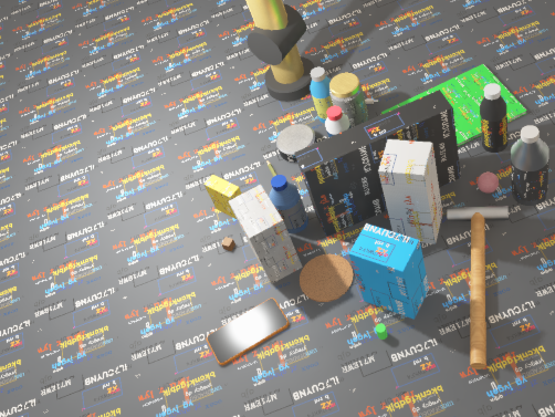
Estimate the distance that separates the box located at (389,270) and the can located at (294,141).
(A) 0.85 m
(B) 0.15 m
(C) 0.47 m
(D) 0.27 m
C
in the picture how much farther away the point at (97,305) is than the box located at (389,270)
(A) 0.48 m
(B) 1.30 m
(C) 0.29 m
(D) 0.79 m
C
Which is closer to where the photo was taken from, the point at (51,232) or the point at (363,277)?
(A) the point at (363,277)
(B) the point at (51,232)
A
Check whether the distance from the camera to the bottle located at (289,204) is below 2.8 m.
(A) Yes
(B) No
A
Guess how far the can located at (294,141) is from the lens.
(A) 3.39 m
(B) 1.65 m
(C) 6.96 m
B
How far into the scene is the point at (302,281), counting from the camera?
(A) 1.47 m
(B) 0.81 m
A
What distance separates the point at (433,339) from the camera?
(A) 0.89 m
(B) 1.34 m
B
